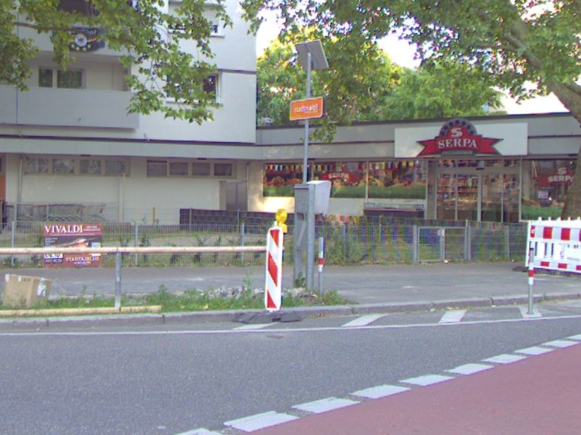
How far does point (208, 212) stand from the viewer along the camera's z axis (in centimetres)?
2767

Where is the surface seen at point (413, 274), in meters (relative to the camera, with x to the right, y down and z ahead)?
(2.24, 1.05, 15.59)

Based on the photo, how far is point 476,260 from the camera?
19405 millimetres

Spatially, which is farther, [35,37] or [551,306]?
[35,37]

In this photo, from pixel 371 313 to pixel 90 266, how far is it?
20.3 ft

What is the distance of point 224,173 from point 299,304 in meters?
22.1

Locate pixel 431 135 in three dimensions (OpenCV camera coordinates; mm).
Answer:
(4640, -2723, 27880)

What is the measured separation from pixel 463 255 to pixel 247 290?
10.2m

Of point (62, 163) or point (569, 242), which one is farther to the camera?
point (62, 163)

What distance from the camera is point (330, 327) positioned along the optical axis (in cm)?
952

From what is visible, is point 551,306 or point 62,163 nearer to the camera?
point 551,306

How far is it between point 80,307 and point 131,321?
75 cm

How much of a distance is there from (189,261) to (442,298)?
5691mm

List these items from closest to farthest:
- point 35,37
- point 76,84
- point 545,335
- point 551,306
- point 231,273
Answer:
point 545,335, point 551,306, point 231,273, point 35,37, point 76,84

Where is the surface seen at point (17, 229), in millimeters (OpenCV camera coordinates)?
(-9206, 418, 24927)

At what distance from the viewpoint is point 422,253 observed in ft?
62.6

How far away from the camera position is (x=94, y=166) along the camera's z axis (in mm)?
29934

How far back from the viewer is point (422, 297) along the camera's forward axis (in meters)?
12.3

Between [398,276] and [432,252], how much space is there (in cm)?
536

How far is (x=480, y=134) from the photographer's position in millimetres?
27178

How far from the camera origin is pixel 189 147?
1157 inches

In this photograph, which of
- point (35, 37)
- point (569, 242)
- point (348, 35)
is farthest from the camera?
point (35, 37)

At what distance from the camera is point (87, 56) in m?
29.6
